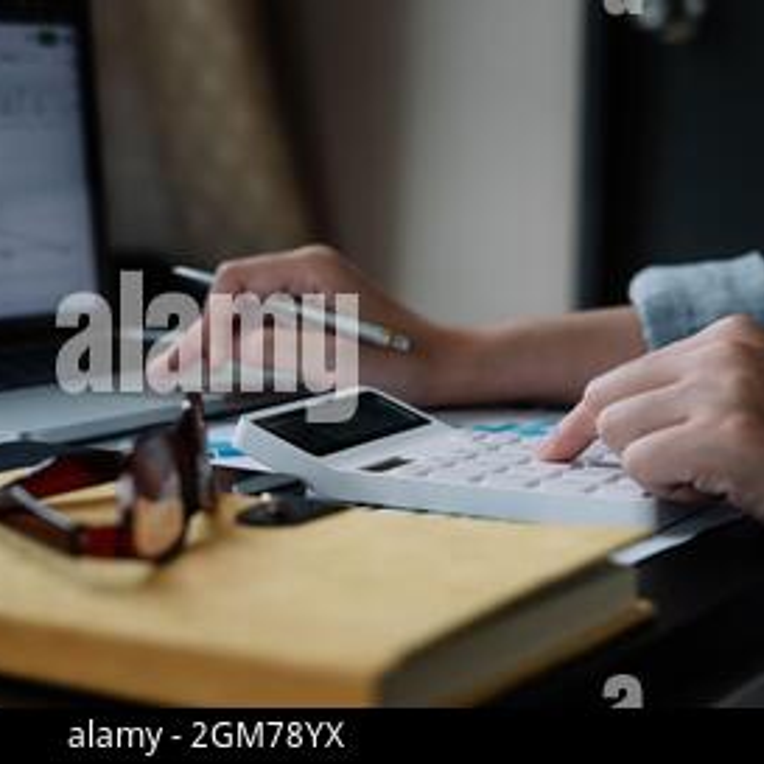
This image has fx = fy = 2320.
### I'd like the distance from the camera to the yellow notebook.
Estimated at 61.6 cm.

### The white pen — depth?
Looks like 99.1 cm.

### How far from the camera would you say the white calculator is?
Estimated at 80.8 cm.

### Camera-to-sunglasses range?
Approximately 65.7 cm.

### Compute the depth of the surface at <533, 488> in camera coordinates.
I'd say 77.8 cm.

### Along the viewing direction, how far away is the surface at <594, 331>?
About 102.6 cm from the camera.

### Please report the distance between the lens and the surface at <491, 382>.
Estimated at 102.0 cm.

### Not the pixel distance, the real one: how far is the white pen at <326, 320> from the white calculator at <443, 468>?
About 19.4 cm apart.

